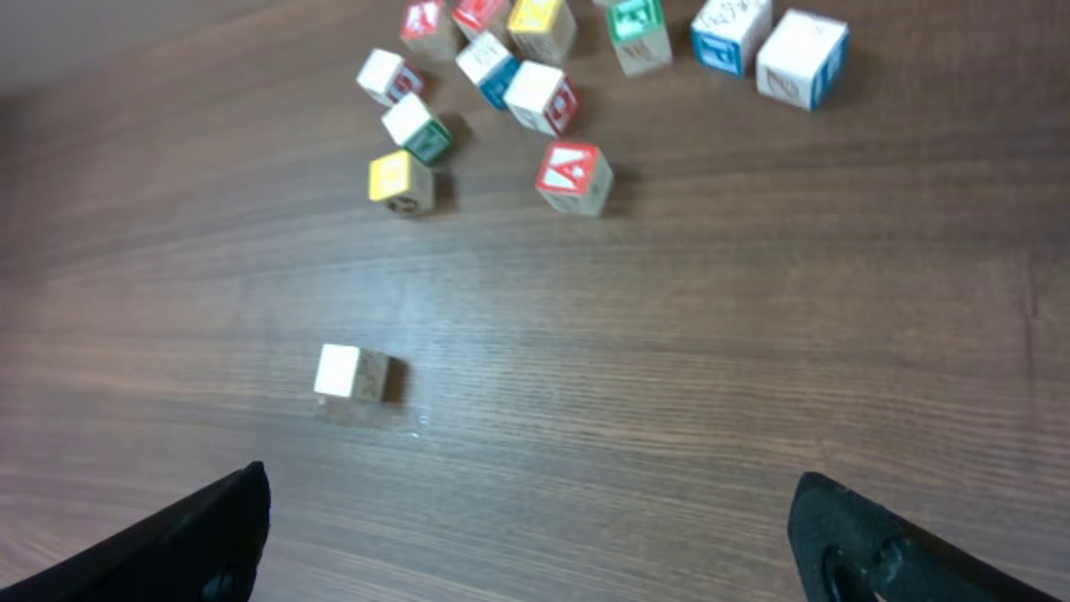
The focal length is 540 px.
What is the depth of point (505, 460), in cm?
30.3
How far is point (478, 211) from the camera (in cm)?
35.6
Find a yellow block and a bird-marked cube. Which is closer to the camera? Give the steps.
Yellow block: at (392, 168), depth ≈ 35.7 cm
Bird-marked cube: at (805, 51), depth ≈ 26.7 cm
Comparison: 26.7 < 35.7
Answer: bird-marked cube
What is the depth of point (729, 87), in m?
0.31
